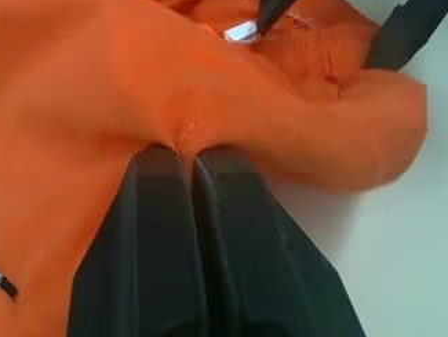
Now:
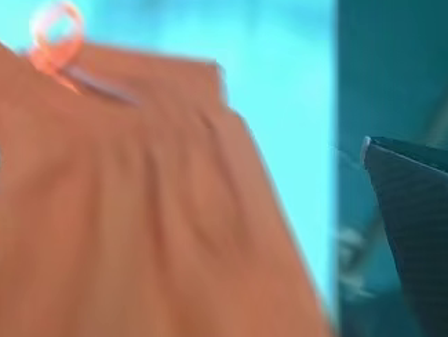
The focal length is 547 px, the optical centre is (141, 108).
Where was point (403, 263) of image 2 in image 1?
on the gripper
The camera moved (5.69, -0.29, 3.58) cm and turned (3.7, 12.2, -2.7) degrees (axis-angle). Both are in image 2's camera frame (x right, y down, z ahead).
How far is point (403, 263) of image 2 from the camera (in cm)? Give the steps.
Same point in image 1: it moves with the camera, so can't triangulate
Depth by eye ≈ 9.2 cm
